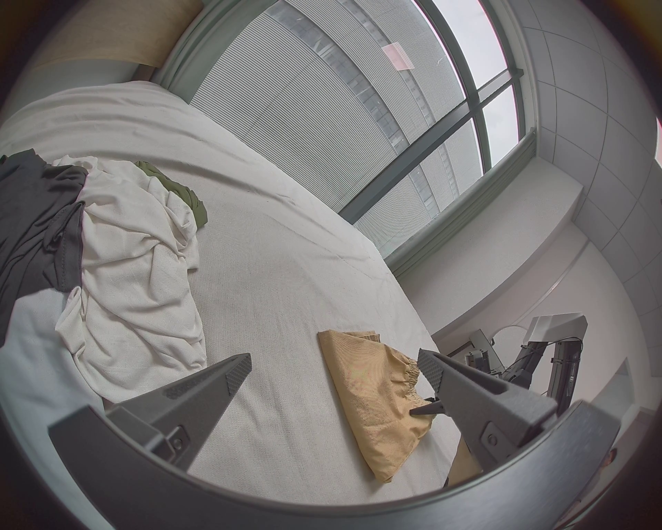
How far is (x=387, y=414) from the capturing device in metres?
0.215

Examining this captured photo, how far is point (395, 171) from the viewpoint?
1.252 meters

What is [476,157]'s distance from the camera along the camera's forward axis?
133.1 centimetres

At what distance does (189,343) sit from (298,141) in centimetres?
121.6

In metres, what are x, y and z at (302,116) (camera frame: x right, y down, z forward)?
(-0.170, -0.909, 0.887)

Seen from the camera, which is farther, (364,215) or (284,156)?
(364,215)

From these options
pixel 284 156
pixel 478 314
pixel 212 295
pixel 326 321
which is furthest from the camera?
pixel 478 314

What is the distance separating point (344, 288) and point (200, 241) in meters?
0.382

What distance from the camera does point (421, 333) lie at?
33.92 inches

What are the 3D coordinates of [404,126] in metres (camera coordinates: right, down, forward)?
(0.565, -1.060, 1.083)

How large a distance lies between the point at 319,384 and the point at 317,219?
0.641 m

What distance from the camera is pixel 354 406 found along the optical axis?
0.213m

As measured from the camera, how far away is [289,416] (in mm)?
170

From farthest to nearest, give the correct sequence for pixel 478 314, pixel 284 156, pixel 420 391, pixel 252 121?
pixel 478 314 → pixel 284 156 → pixel 252 121 → pixel 420 391

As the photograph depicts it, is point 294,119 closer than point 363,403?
No

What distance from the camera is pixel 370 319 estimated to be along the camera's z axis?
50.2 cm

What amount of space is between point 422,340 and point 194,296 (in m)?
0.916

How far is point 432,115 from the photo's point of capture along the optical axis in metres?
1.046

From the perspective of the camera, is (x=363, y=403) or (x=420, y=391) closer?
(x=363, y=403)

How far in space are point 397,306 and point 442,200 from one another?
1.392 metres

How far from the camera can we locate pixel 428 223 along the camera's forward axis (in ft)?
5.571

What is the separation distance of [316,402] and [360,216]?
1370mm

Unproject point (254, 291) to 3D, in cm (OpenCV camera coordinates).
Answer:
(-11.9, 4.0, 26.4)
